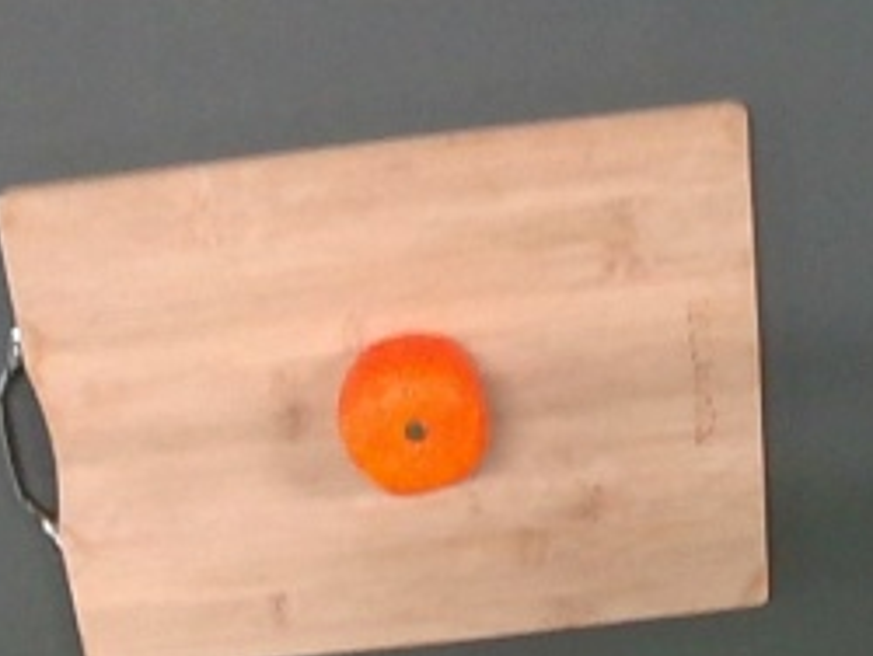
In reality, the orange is 6.1 centimetres wide.
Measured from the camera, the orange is 55.9 centimetres away.
